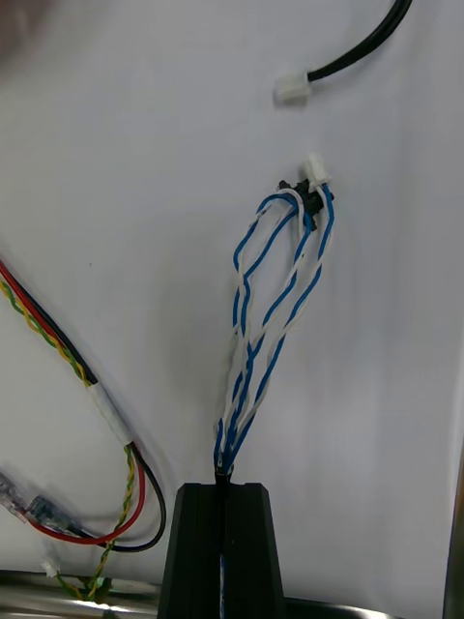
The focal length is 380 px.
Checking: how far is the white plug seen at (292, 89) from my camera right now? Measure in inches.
3.8
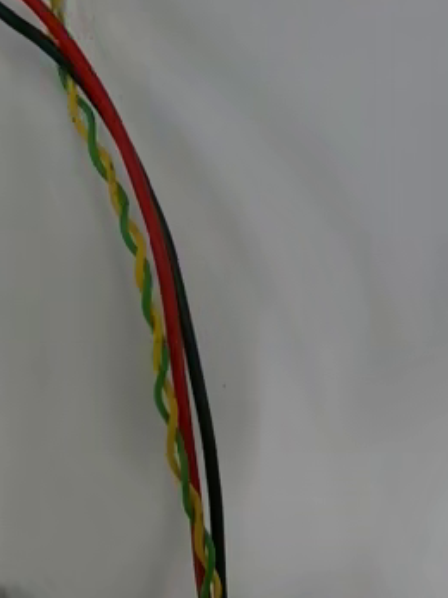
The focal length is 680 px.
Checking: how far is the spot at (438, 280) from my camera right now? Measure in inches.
4.4
